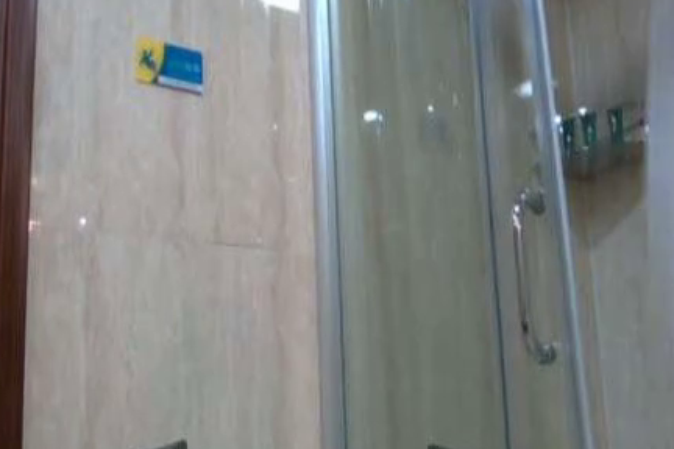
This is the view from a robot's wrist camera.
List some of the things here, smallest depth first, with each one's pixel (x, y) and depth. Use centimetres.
1. blue and yellow sticker: [172, 66], 90.2 cm
2. small green bottle: [617, 128], 129.5 cm
3. small green bottle: [588, 119], 131.8 cm
4. small green bottle: [567, 123], 132.6 cm
5. metal bathroom shelf: [587, 162], 134.2 cm

